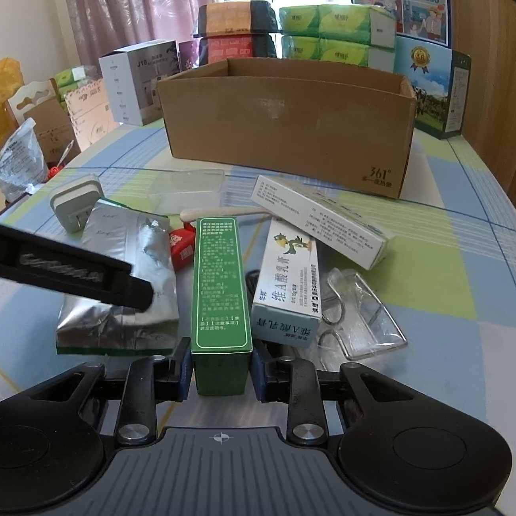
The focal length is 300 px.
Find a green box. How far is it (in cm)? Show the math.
Position in the image: (220, 285)
Opposite edges: (192, 307), (248, 306)
Span in the image = √((248 - 192)² + (307 - 306)²) = 56 px
True span ≈ 2.6 cm
Distance = focal length · true span / span in the image = 300 · 2.6 / 56 = 13.9 cm
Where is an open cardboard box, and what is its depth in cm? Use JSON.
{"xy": [285, 127], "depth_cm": 31.2}
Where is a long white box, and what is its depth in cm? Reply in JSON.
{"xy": [321, 222], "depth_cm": 22.1}
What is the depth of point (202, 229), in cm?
17.8
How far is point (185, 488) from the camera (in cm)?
4.2
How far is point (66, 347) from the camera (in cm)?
16.2
